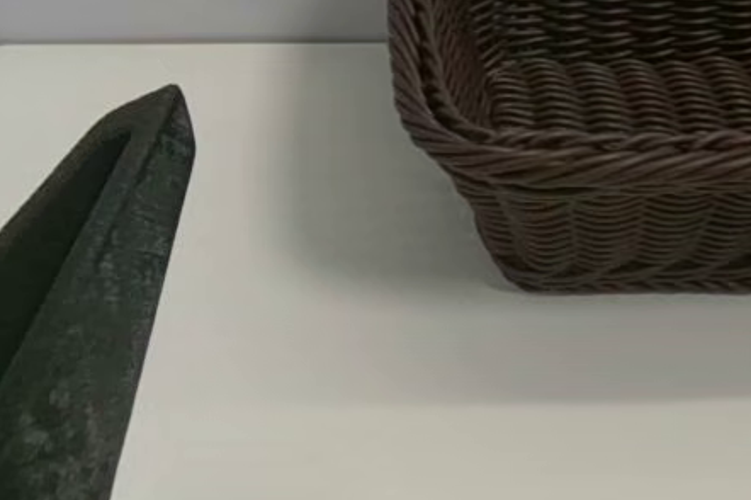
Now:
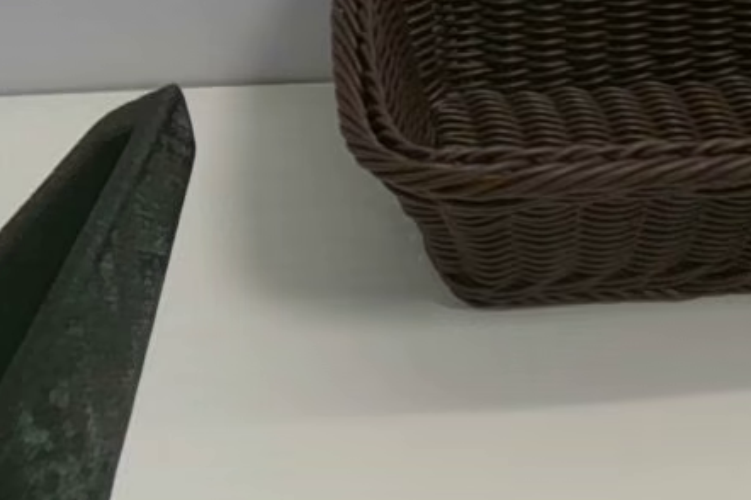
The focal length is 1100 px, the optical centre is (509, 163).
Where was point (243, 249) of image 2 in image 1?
[288, 219]
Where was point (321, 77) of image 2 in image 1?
[377, 38]
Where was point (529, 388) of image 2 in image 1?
[581, 381]
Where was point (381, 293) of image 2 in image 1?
[429, 272]
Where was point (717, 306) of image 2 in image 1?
out of view
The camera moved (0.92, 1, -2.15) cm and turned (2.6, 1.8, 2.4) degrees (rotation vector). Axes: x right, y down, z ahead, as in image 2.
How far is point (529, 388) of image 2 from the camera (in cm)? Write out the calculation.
In image 1: (581, 381)
Lens distortion: small
With the camera's turn undone = (581, 381) rotated by (-2.6, -1.8, -2.4) degrees = (557, 430)
Shift in y = 430 - 388 = 42 px
Pixels from centre = 430 - 163 = 267 px
Depth = (focal length × move down - pixels from centre × move ahead) / shift = (1100 × 1 - 267 × (-2.15)) / 42 = (1100 - (-574.05)) / 42 = 1674.05 / 42 = 39.9 cm
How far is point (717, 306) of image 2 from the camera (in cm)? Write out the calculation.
In image 1: out of view, so can't triangulate
Depth by eye ≈ 43.3 cm
